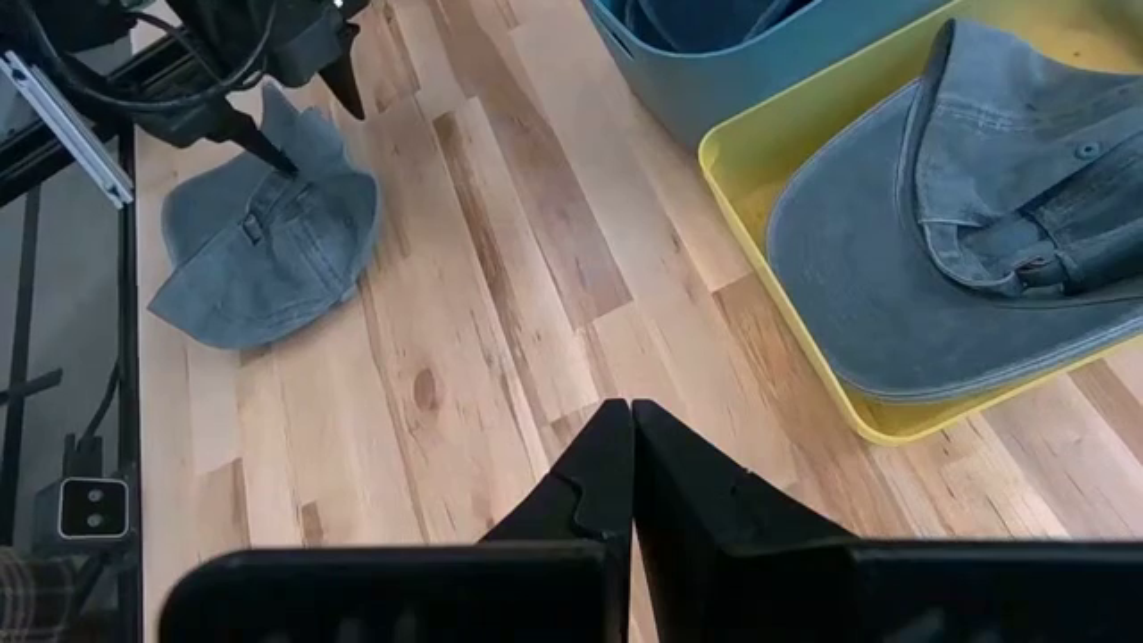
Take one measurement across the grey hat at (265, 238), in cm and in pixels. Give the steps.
Physical size ≈ 18.5 cm
Endpoints: (184, 330), (344, 150)
Size in the image = √((344 - 184)² + (330 - 150)²) = 241 px
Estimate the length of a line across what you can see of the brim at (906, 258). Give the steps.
Physical size ≈ 15.4 cm
Endpoints: (807, 163), (1028, 376)
Size in the image = √((1028 - 807)² + (376 - 163)²) = 307 px
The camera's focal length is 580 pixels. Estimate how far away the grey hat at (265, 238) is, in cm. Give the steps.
Depth = focal length × physical size / size in the image = 580 × 18.5 / 241 = 44.5 cm
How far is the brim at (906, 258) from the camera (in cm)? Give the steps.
Depth = focal length × physical size / size in the image = 580 × 15.4 / 307 = 29.1 cm
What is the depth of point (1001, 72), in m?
0.306
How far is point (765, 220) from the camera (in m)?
0.359
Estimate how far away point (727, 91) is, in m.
0.295
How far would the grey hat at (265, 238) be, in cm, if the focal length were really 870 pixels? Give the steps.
Depth = focal length × physical size / size in the image = 870 × 18.5 / 241 = 66.8 cm
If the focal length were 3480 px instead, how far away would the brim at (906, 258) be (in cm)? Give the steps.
Depth = focal length × physical size / size in the image = 3480 × 15.4 / 307 = 174.6 cm
